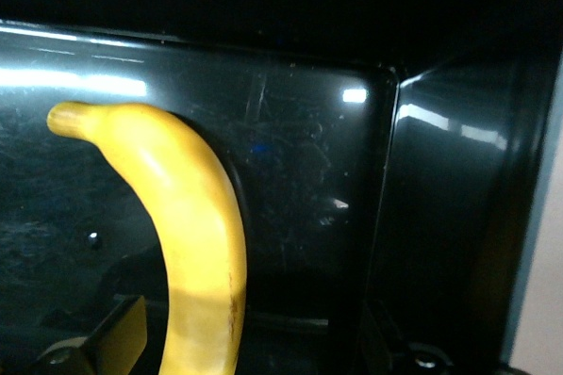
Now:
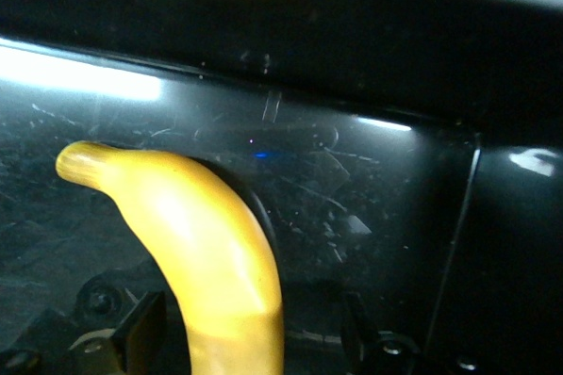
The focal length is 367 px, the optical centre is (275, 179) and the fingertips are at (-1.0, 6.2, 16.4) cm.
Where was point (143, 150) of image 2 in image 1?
[119, 107]
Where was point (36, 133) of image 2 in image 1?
[29, 99]
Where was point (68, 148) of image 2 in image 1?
[56, 106]
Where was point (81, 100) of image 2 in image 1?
[66, 69]
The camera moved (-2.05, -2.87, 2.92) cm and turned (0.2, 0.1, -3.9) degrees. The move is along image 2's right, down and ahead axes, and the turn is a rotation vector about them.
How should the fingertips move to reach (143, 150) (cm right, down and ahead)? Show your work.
Match in image 1: (119, 107)
Lens distortion: small
Corrected for the turn = (119, 107) rotated by (-0.2, -0.1, 3.9) degrees = (124, 98)
Disparity in y = 98 - 150 = -52 px
Pixels from centre = 98 - 179 = -81 px
Depth = (focal length · move down - pixels from centre · move ahead) / disparity = (367 · (-2.87) - (-81) · 2.92) / (-52) = (-1053.29 - (-236.52)) / (-52) = -816.77 / (-52) = 15.7 cm
Right of the camera = (x - centre x) · depth / focal length = (143 - 275) · 15.7 / 367 = -5.6 cm
Down from the camera = (y - centre y) · depth / focal length = (150 - 179) · 15.7 / 367 = -1.2 cm
From the fingertips = (right, down, depth) - fingertips = (-5.6, -1.2, 15.7) - (-1.0, 6.2, 16.4) = (-4.6, -7.4, -0.7) cm
Would the fingertips close on that exact spot? no
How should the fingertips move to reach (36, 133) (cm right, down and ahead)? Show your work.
Match in image 1: (29, 99)
Lens distortion: small
Corrected for the turn = (29, 99) rotated by (-0.2, -0.1, 3.9) degrees = (34, 84)
Disparity in y = 84 - 133 = -49 px
Pixels from centre = 84 - 179 = -95 px
Depth = (focal length · move down - pixels from centre · move ahead) / disparity = (367 · (-2.87) - (-95) · 2.92) / (-49) = (-1053.29 - (-277.4)) / (-49) = -775.89 / (-49) = 15.8 cm
Right of the camera = (x - centre x) · depth / focal length = (36 - 275) · 15.8 / 367 = -10.3 cm
Down from the camera = (y - centre y) · depth / focal length = (133 - 179) · 15.8 / 367 = -2.0 cm
From the fingertips = (right, down, depth) - fingertips = (-10.3, -2.0, 15.8) - (-1.0, 6.2, 16.4) = (-9.3, -8.2, -0.6) cm
Would the fingertips close on that exact spot? no
